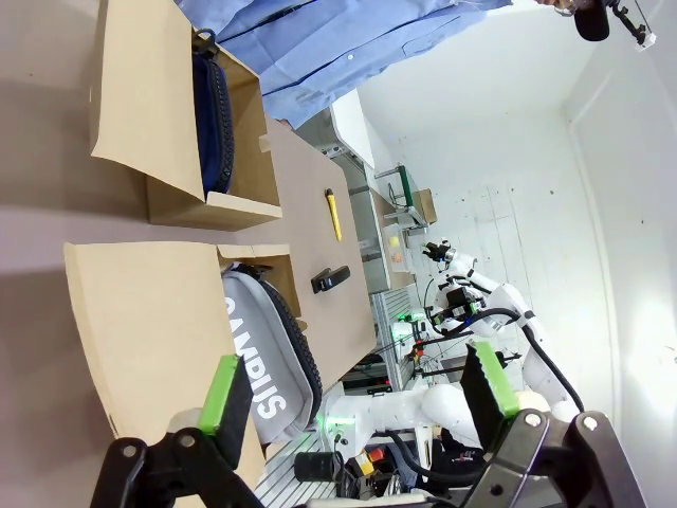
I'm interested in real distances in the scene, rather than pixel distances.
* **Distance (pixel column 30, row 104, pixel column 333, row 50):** 0.60 metres
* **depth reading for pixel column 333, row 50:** 0.70 metres
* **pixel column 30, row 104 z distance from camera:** 0.26 metres
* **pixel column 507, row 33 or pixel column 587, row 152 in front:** pixel column 507, row 33
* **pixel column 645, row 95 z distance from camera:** 2.38 metres
